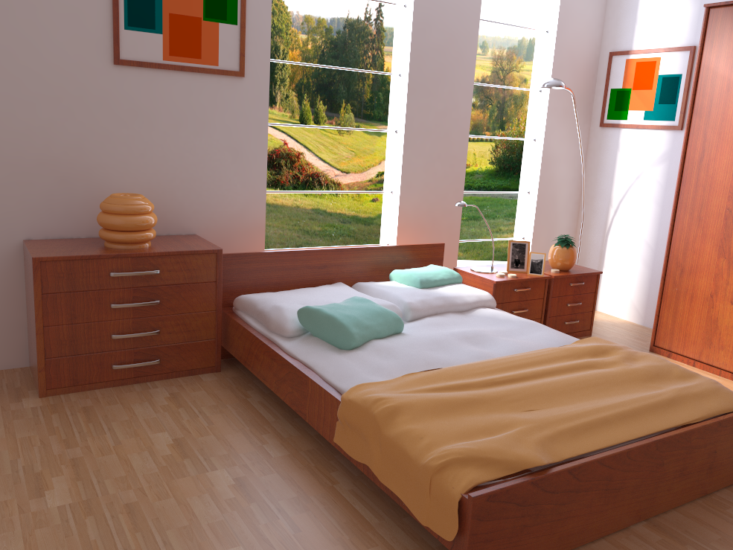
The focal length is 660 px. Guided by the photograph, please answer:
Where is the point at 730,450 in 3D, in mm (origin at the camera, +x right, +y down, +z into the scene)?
(1330, 642, 2416)

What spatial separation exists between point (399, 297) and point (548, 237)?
1.96m

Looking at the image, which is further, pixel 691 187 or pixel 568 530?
pixel 691 187

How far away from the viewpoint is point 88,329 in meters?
2.90

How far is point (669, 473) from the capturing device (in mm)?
2226

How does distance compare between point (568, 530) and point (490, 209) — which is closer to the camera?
point (568, 530)

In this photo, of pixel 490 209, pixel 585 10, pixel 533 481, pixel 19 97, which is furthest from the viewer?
pixel 490 209

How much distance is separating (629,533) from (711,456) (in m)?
0.48

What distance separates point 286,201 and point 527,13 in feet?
9.55

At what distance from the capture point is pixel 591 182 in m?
4.88

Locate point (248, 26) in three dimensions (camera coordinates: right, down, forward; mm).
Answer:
(-603, -1274, 3380)

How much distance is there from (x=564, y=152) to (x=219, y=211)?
2602 millimetres

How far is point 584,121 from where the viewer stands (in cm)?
481

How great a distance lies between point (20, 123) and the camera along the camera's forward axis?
294cm

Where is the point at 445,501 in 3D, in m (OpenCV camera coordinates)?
(0.22, 0.62, 1.81)

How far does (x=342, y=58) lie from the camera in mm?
5901

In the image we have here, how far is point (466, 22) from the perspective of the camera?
13.4ft

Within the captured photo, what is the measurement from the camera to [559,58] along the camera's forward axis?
179 inches

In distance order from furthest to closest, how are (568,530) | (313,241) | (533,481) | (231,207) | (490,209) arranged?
(490,209) → (313,241) → (231,207) → (568,530) → (533,481)

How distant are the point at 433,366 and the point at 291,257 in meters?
1.18

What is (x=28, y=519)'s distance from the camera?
6.59 feet

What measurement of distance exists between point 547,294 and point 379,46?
3.13 meters

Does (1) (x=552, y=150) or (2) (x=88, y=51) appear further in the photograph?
(1) (x=552, y=150)
